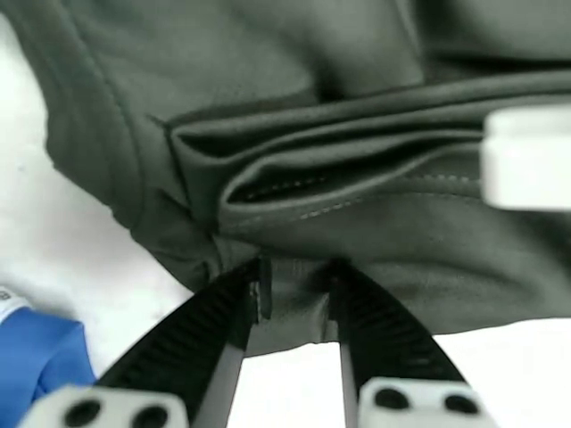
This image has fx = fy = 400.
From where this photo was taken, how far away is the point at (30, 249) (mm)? 134 mm
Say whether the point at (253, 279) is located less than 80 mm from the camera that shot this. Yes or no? No
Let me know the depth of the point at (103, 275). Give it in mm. 140 mm
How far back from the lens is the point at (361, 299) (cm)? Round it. 11 cm
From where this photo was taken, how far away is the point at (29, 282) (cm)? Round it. 14 cm
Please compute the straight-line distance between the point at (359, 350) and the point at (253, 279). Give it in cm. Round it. 4 cm
